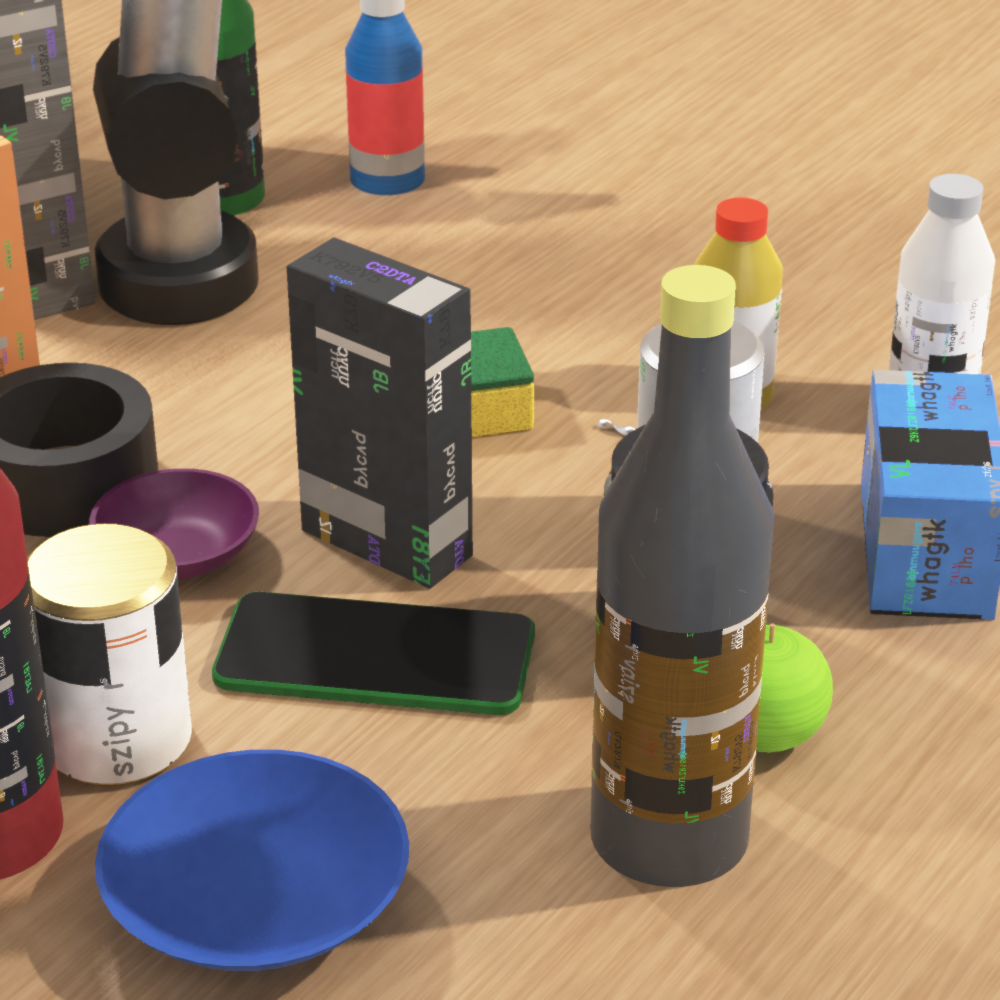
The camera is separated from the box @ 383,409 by 1.28 m.
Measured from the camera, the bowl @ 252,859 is 1.15 m away.
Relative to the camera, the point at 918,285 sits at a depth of 1.40 m.
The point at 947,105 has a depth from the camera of 1.81 m.
